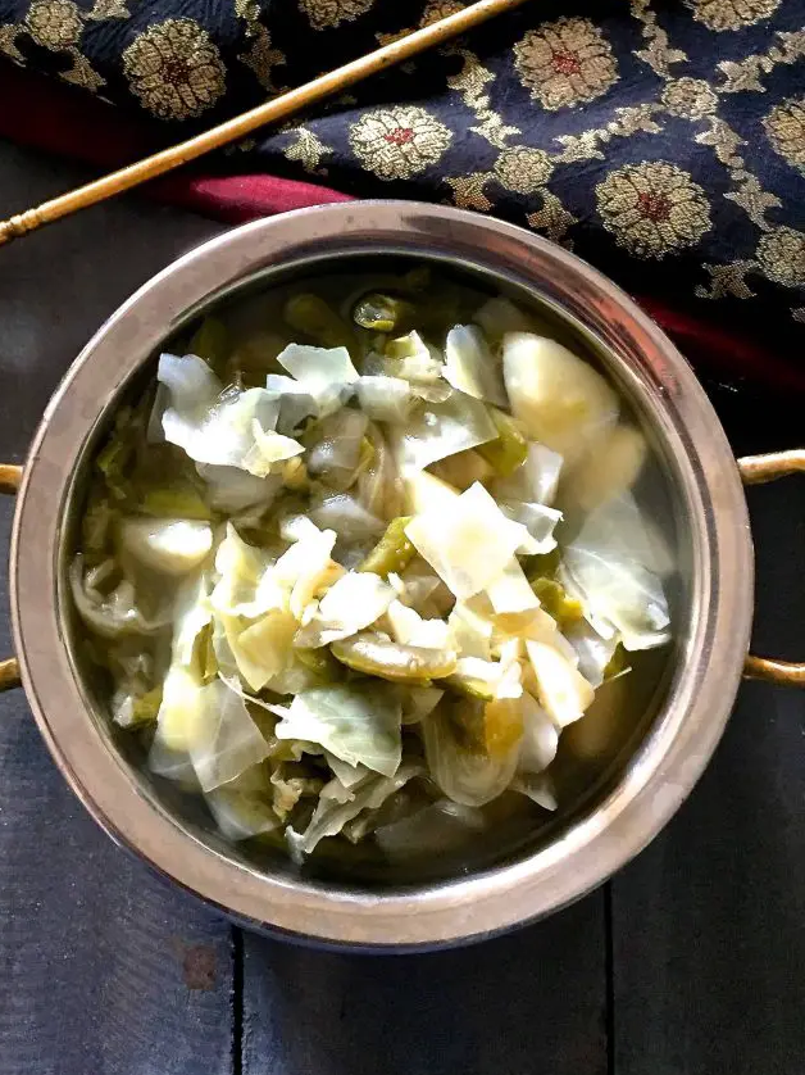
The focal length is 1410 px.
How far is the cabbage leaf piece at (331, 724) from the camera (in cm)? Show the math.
Edge pixels: (275, 730), (400, 730)
Physical size ~ 2.2 cm
Size in the image = 400 - 275 = 125 px
Distance = focal length * physical size / size in the image = 1410 * 2.2 / 125 = 24.8 cm
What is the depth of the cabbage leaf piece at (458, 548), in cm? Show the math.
Edge pixels: (434, 501), (498, 579)
Physical size ~ 1.8 cm
Size in the image = sqrt((498 - 434)**2 + (579 - 501)**2) = 101 px
Distance = focal length * physical size / size in the image = 1410 * 1.8 / 101 = 25.1 cm
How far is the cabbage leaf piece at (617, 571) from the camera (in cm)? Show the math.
Edge pixels: (586, 519), (668, 639)
Physical size ~ 2.8 cm
Size in the image = sqrt((668 - 586)**2 + (639 - 519)**2) = 145 px
Distance = focal length * physical size / size in the image = 1410 * 2.8 / 145 = 27.2 cm
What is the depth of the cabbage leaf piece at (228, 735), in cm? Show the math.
Edge pixels: (201, 690), (247, 771)
Physical size ~ 1.7 cm
Size in the image = sqrt((247 - 201)**2 + (771 - 690)**2) = 93 px
Distance = focal length * physical size / size in the image = 1410 * 1.7 / 93 = 25.8 cm
